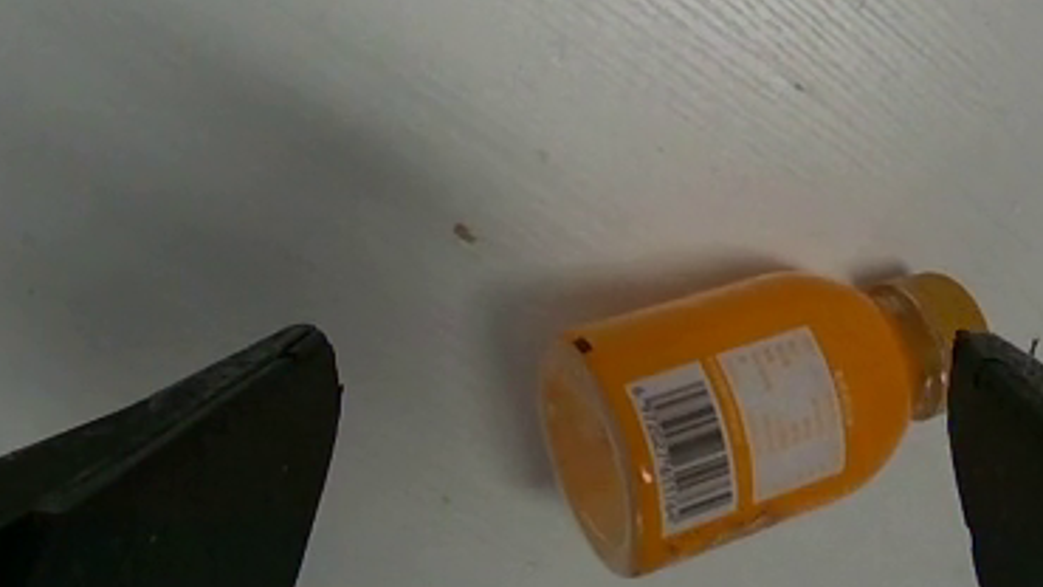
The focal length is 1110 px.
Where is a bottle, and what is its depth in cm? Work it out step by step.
Location: (708, 416)
Edges: (733, 287), (807, 509)
Size in pixels = √((807 − 733)² + (509 − 287)²) = 234 px
True size ≈ 5.7 cm
Distance from the camera = focal length × true size / size in pixels = 1110 × 5.7 / 234 = 27.0 cm
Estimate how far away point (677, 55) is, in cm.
30.2
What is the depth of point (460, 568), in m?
0.324
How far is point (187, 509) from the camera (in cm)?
10.5
